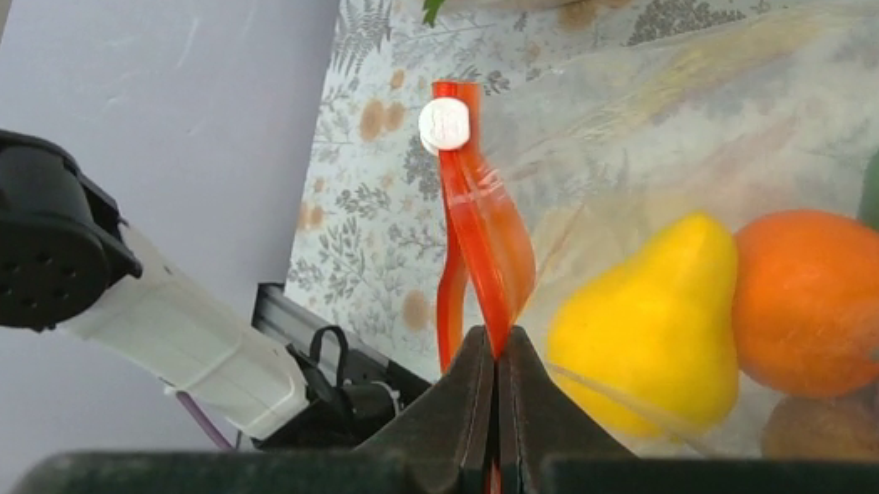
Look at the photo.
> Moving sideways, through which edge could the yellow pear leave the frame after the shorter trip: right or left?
Right
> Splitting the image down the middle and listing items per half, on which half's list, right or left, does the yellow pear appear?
Right
